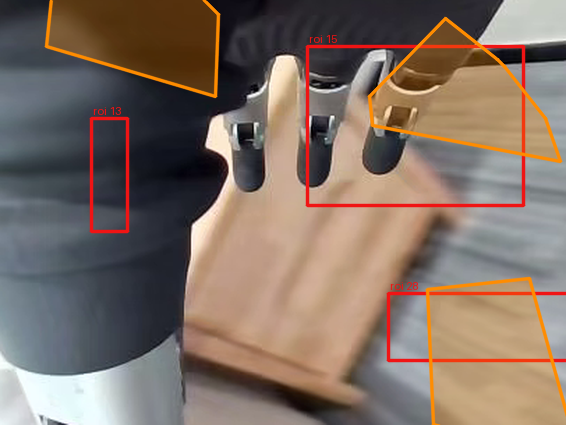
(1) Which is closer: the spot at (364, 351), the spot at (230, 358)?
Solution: When the spot at (364, 351) and the spot at (230, 358) are compared by distance to the camera, the closer is the spot at (230, 358).
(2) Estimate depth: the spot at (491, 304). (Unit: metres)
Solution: The spot at (491, 304) is at a depth of 0.641 m.
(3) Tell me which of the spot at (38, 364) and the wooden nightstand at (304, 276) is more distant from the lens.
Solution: Out of the spot at (38, 364) and the wooden nightstand at (304, 276), the one further from the camera is the wooden nightstand at (304, 276).
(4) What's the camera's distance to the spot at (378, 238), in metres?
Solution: Along the camera's viewing axis, the spot at (378, 238) is 0.713 m out.
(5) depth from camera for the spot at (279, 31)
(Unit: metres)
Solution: The spot at (279, 31) lies at roughly 0.071 m from the camera.
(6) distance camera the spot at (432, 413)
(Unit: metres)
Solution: From the viewpoint of this photo, the spot at (432, 413) is 0.603 m away.
